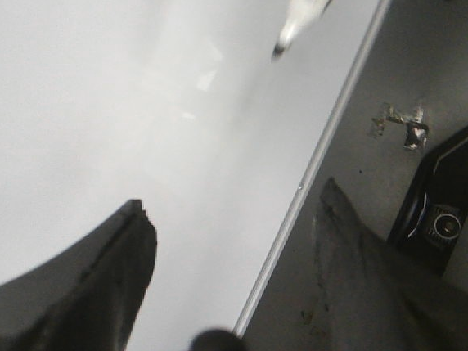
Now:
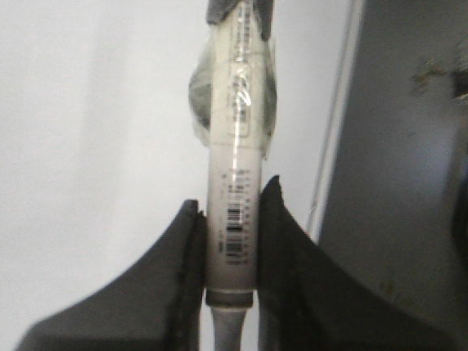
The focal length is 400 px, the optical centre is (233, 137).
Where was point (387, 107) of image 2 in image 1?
[346, 141]
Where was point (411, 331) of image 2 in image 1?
on the gripper
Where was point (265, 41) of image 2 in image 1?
moved
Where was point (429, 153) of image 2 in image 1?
[375, 190]
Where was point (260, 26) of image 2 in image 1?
moved
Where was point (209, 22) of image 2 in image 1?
moved
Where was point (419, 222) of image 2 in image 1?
hidden
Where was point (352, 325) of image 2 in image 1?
on the gripper
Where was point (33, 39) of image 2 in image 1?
out of view
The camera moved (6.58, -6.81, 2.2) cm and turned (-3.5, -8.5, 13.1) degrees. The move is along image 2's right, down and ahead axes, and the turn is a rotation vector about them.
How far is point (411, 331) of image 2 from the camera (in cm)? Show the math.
Match in image 1: it moves with the camera, so can't triangulate
Estimated depth ≈ 6.2 cm
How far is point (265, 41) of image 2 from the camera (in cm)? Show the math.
Match in image 1: it moved, so can't triangulate
Estimated depth ≈ 11.3 cm
